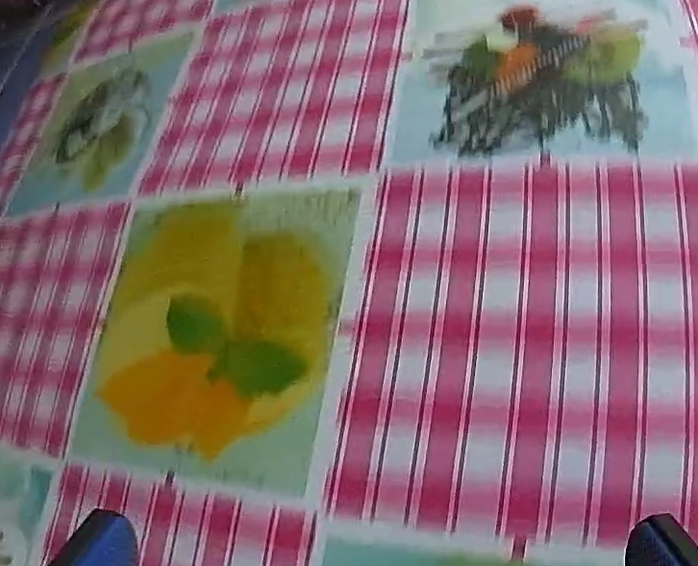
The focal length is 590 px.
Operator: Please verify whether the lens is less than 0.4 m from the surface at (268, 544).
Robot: yes
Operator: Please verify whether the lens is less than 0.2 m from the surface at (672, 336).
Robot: yes
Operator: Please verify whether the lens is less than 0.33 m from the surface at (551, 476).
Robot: yes
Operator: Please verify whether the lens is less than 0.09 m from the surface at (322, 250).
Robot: no
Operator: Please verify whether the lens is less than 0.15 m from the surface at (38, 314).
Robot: no
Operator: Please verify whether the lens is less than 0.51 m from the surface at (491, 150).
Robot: yes
